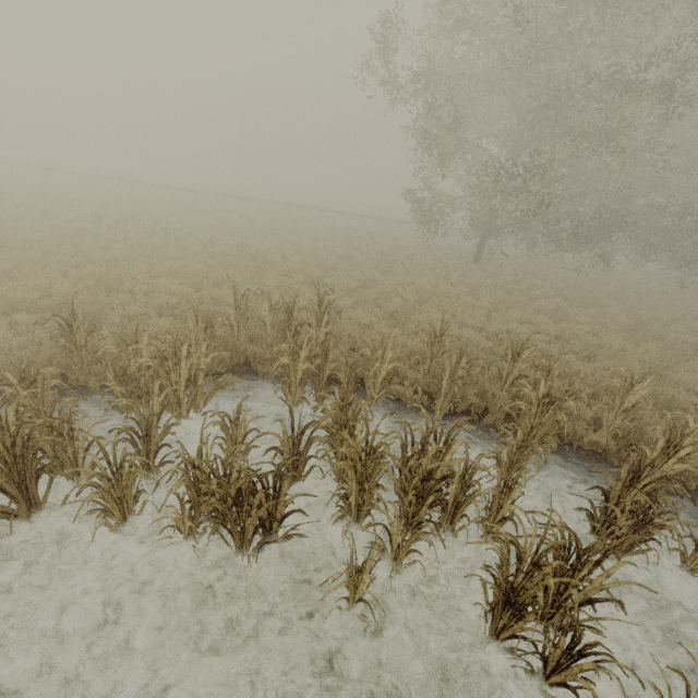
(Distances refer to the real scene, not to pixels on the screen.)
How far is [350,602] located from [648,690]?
3.26 m

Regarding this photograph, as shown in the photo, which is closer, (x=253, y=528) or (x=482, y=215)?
(x=253, y=528)

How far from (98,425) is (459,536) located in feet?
19.4

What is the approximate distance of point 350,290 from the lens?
1249 cm

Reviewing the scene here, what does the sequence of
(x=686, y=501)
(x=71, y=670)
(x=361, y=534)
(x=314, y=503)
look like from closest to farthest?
(x=71, y=670)
(x=361, y=534)
(x=314, y=503)
(x=686, y=501)

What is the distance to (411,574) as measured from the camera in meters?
4.46

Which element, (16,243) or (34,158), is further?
(34,158)

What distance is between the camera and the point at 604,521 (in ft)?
15.8

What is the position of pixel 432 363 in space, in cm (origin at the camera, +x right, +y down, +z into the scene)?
(181, 32, 757)

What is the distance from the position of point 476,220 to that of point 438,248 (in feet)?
8.72

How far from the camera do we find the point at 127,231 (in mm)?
15477

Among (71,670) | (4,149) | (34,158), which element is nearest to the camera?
(71,670)

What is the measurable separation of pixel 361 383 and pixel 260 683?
5.08 m

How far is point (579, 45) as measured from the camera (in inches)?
469

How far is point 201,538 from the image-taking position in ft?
14.9

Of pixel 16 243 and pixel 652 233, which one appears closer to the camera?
pixel 16 243

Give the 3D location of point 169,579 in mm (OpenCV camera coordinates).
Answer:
(-2110, 2713, 4105)

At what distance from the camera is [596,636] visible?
406 centimetres

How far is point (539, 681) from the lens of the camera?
3.42 meters

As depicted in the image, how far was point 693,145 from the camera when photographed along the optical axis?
741 inches

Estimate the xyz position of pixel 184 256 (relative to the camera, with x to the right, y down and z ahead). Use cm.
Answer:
(-613, -344, 1303)
